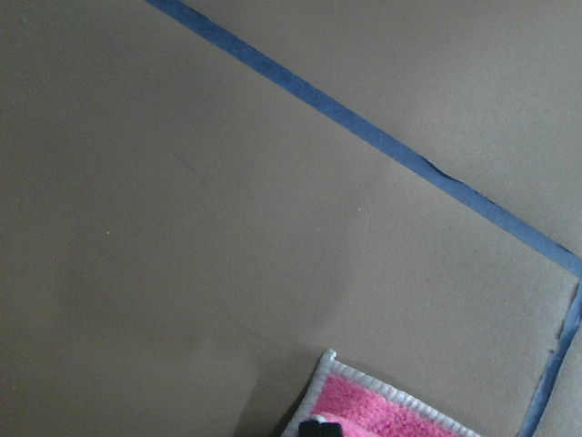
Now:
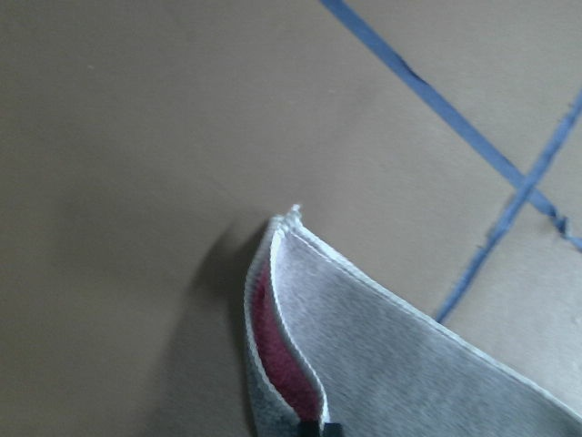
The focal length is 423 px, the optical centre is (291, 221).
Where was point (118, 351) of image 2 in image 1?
out of view
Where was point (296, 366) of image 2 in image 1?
out of view
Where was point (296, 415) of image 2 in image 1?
out of view
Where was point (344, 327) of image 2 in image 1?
out of view
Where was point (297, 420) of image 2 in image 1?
out of view
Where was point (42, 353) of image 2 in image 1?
out of view
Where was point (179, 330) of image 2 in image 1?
out of view
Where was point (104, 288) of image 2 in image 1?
out of view
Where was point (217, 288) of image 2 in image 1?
out of view
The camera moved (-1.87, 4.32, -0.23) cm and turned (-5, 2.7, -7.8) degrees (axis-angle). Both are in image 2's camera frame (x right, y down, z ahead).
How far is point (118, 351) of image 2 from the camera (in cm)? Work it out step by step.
In image 1: out of view, so can't triangulate
Depth by eye ≈ 18.3 cm
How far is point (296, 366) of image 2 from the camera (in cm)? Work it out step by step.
In image 1: out of view, so can't triangulate
Depth by eye ≈ 16.1 cm
